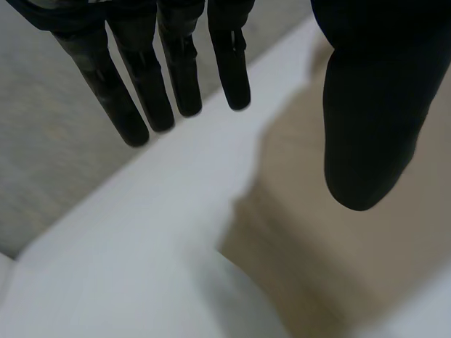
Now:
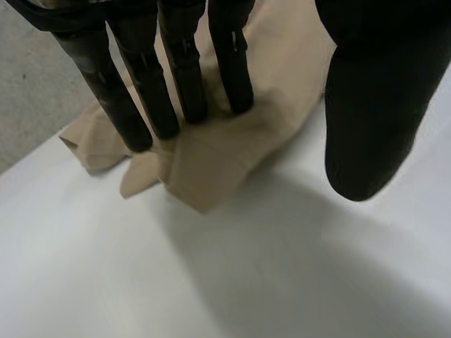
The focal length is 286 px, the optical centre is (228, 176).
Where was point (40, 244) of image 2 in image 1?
[141, 250]
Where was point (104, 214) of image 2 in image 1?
[187, 229]
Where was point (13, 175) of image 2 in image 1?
[104, 199]
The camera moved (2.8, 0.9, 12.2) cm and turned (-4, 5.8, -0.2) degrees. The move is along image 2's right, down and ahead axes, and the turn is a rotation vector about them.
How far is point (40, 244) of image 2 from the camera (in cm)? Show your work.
Match in image 1: (141, 250)
Lens distortion: small
Corrected for the turn = (141, 250) rotated by (4, -5.8, 0.2) degrees = (110, 231)
Disparity in x = 110 - 40 = 70 px
Pixels from centre = 110 - 228 = -118 px
Depth = (focal length * move right - pixels from centre * move ahead) / disparity = (286 * 2.8 - (-118) * 12.2) / 70 = (800.8 - (-1439.6)) / 70 = 2240.4 / 70 = 32.0 cm
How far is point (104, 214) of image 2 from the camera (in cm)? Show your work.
Match in image 1: (187, 229)
Lens distortion: small
Corrected for the turn = (187, 229) rotated by (4, -5.8, 0.2) degrees = (157, 209)
Disparity in x = 157 - 104 = 53 px
Pixels from centre = 157 - 228 = -71 px
Depth = (focal length * move right - pixels from centre * move ahead) / disparity = (286 * 2.8 - (-71) * 12.2) / 53 = (800.8 - (-866.2)) / 53 = 1667 / 53 = 31.5 cm
